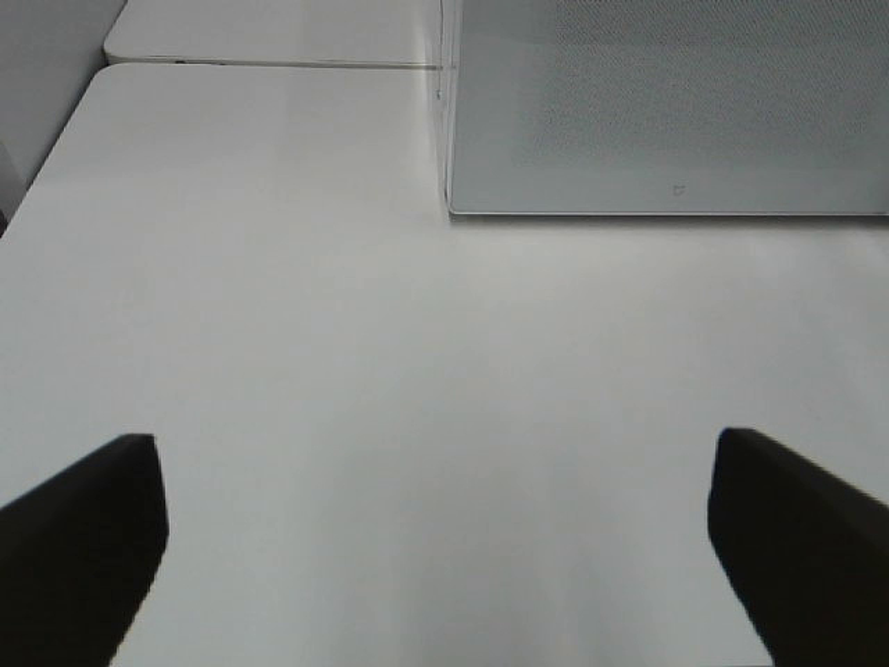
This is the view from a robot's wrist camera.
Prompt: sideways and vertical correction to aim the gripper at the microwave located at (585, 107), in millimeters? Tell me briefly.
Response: About 99 mm to the right and 32 mm up.

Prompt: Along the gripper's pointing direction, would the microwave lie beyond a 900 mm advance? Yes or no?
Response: No

